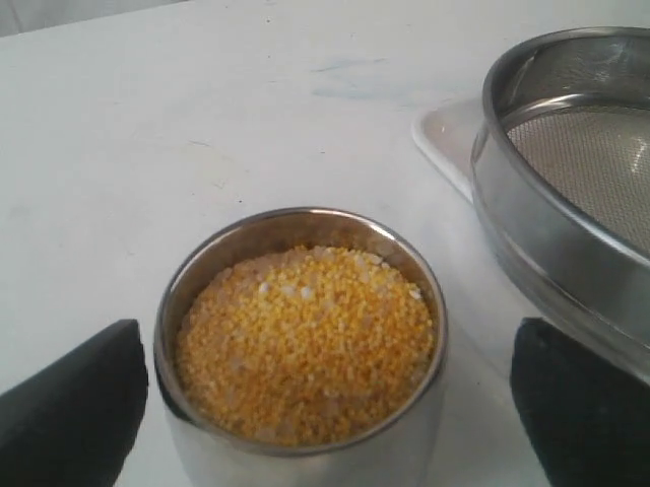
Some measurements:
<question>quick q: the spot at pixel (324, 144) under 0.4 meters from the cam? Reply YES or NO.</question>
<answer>YES</answer>
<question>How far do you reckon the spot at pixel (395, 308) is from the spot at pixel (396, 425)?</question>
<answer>approximately 29 millimeters</answer>
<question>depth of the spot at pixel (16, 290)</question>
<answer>approximately 216 millimeters</answer>
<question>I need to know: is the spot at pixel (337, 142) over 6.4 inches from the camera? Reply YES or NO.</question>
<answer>YES</answer>
